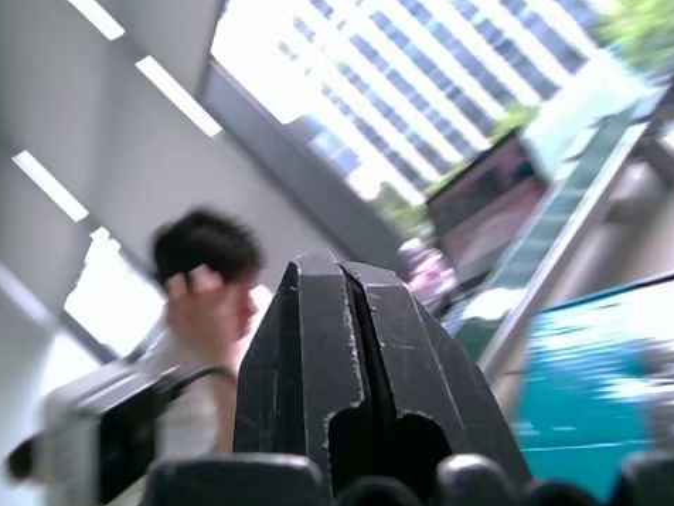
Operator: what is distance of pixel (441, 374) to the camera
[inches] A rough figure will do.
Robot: 3 in.
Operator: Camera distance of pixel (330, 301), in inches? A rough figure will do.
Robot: 3 in.
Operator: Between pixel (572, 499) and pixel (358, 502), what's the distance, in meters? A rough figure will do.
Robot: 0.02 m.
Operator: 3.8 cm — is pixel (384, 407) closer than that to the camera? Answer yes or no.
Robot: No.
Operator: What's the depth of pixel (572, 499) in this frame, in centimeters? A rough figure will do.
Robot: 6 cm.
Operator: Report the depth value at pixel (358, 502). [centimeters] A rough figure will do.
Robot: 6 cm.
